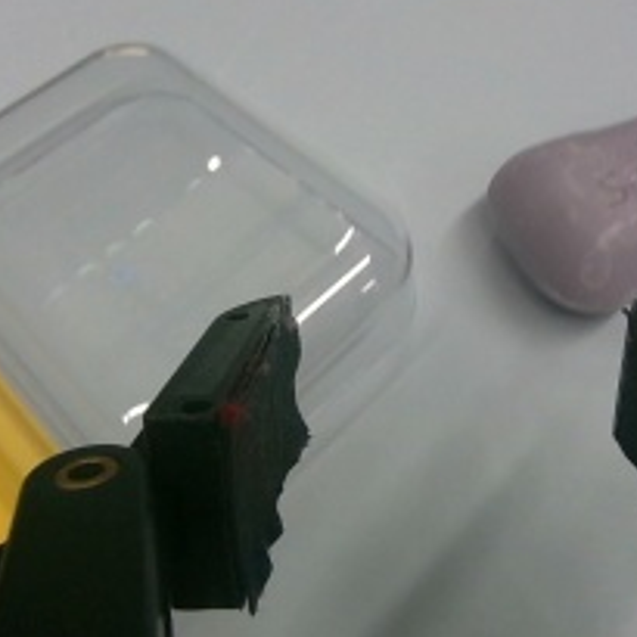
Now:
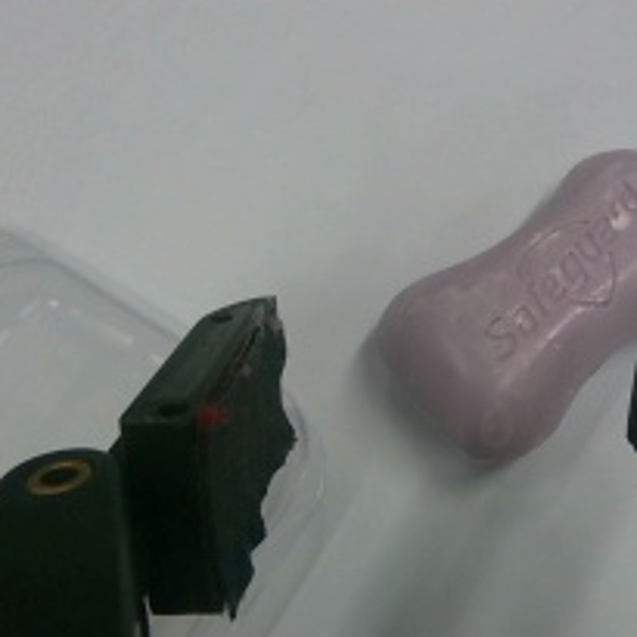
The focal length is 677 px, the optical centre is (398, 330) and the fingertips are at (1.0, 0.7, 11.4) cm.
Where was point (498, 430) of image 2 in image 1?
[598, 270]
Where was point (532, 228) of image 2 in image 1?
out of view
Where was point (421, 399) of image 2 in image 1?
[525, 236]
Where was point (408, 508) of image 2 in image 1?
[492, 346]
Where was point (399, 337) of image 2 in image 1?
[516, 181]
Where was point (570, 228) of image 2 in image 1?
out of view
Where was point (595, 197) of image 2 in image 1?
out of view
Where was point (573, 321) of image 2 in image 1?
out of view
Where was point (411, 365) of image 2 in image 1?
[522, 208]
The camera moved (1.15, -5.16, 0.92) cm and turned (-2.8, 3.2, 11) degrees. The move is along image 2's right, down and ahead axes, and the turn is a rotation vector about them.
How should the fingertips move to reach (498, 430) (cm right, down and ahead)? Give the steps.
In image 1: (598, 270)
Lens distortion: small
Without the rotation = (598, 270) rotated by (2.8, -3.2, -11) degrees = (541, 204)
Shift in y = 204 - 430 = -226 px
Pixels from centre = 204 - 330 = -126 px
Depth = (focal length × move down - pixels from centre × move ahead) / shift = (677 × (-5.16) - (-126) × 0.92) / (-226) = (-3493.32 - (-115.92)) / (-226) = -3377.4 / (-226) = 14.9 cm
Right of the camera = (x - centre x) × depth / focal length = (498 - 398) × 14.9 / 677 = 2.2 cm
Down from the camera = (y - centre y) × depth / focal length = (430 - 330) × 14.9 / 677 = 2.2 cm
From the fingertips = (right, down, depth) - fingertips = (2.2, 2.2, 14.9) - (1.0, 0.7, 11.4) = (1.2, 1.5, 3.5) cm
Between the fingers? no
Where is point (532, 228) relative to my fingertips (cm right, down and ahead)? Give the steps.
In image 1: out of view, so can't triangulate
Estimated depth ≈ 16.8 cm
Right of the camera = (x - centre x) × depth / focal length = (532 - 398) × 16.8 / 677 = 3.3 cm
Down from the camera = (y - centre y) × depth / focal length = (228 - 330) × 16.8 / 677 = -2.5 cm
From the fingertips = (right, down, depth) - fingertips = (3.3, -2.5, 16.8) - (1.0, 0.7, 11.4) = (2.3, -3.2, 5.4) cm
Between the fingers? no
